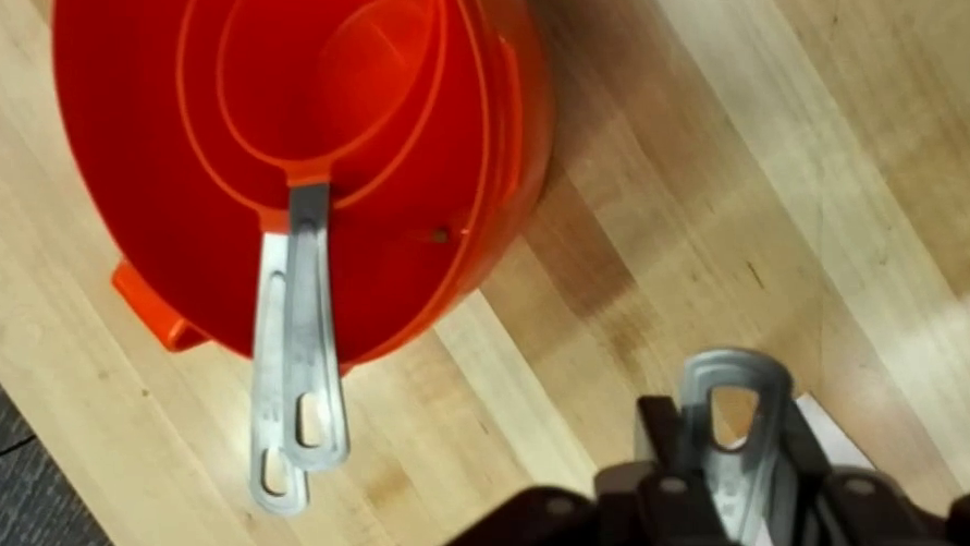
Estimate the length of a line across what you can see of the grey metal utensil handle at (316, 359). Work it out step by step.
True size ≈ 7.4 cm
Edges: (316, 184), (316, 470)
Size in pixels = 470 − 184 = 286 px
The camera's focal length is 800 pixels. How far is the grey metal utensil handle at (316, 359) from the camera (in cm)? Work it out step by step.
Depth = focal length × true size / size in pixels = 800 × 7.4 / 286 = 20.7 cm
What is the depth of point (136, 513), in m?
0.412
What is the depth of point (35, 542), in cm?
242.9
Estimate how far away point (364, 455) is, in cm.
33.4
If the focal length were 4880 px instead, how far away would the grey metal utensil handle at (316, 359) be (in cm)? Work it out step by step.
Depth = focal length × true size / size in pixels = 4880 × 7.4 / 286 = 126.3 cm
